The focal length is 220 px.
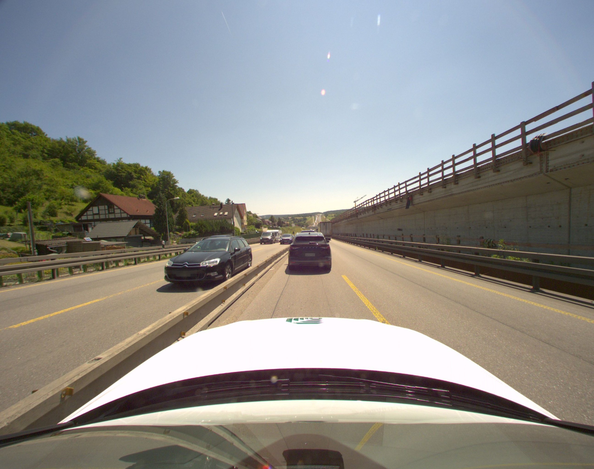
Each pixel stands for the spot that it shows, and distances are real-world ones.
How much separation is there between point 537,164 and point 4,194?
211 feet

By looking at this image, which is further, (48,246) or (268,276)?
(48,246)

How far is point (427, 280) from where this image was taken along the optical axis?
22.9 ft

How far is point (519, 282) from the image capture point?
6912 millimetres

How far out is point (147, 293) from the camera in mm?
6042

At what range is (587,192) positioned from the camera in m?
7.84

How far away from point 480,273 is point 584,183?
15.0 ft

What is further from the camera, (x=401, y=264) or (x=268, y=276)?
(x=401, y=264)

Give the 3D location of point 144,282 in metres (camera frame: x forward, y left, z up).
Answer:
(7.41, 5.23, -1.63)

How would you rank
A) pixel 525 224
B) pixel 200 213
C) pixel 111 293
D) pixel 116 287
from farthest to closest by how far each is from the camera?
pixel 200 213 > pixel 525 224 > pixel 116 287 > pixel 111 293

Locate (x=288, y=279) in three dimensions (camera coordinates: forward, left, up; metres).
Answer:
(7.35, 0.43, -1.53)

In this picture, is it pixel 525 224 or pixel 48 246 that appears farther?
pixel 48 246

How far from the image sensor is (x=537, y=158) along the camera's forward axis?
27.8ft

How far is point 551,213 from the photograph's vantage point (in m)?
9.02

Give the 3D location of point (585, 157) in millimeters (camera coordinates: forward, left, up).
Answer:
(7039, -9013, 2373)

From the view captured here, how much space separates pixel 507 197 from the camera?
10.9 meters

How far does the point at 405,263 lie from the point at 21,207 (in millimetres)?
56006

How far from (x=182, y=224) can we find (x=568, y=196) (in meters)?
56.2

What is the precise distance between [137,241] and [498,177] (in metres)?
40.9

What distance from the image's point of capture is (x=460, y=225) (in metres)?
14.3

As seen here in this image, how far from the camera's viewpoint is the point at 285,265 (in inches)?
420

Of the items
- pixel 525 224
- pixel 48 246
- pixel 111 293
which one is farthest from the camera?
pixel 48 246

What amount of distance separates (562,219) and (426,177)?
8106mm
